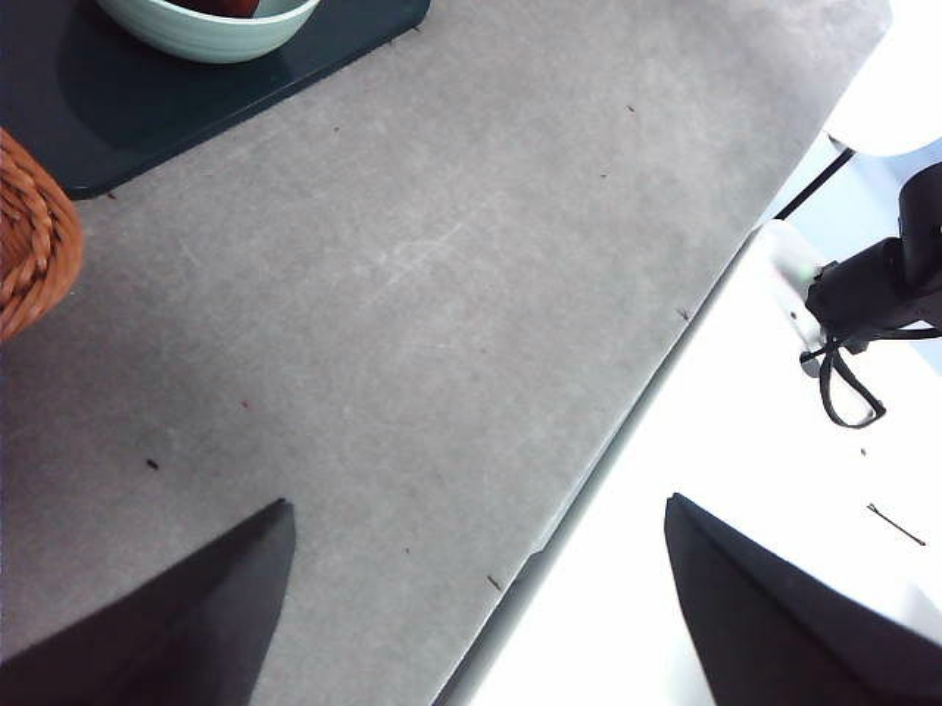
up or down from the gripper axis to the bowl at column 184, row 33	up
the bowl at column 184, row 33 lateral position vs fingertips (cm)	left: 12.9
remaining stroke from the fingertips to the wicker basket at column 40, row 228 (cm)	11.5
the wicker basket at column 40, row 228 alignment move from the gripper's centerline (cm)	left: 14.6; up: 3.2
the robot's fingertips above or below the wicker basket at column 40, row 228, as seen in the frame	below
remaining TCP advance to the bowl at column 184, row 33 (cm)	21.5
